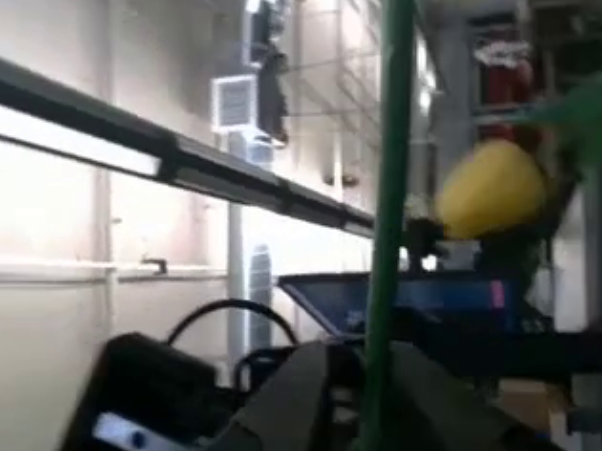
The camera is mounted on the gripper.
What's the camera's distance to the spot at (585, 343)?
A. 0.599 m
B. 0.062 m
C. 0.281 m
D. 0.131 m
A

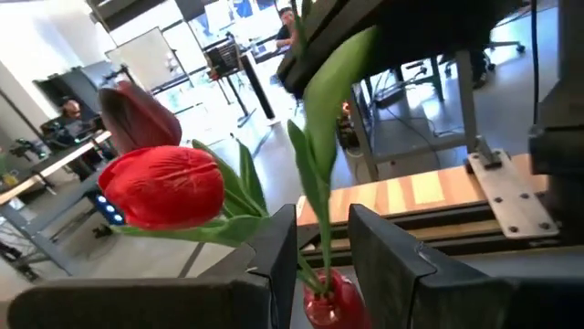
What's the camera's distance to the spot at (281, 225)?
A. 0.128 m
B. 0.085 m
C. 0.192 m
B

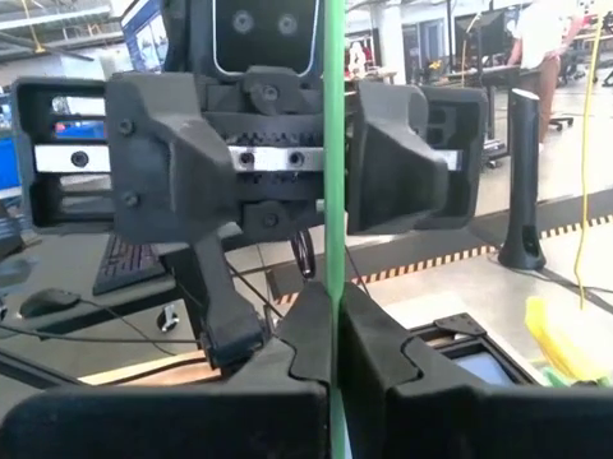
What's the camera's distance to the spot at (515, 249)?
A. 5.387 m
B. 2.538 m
B

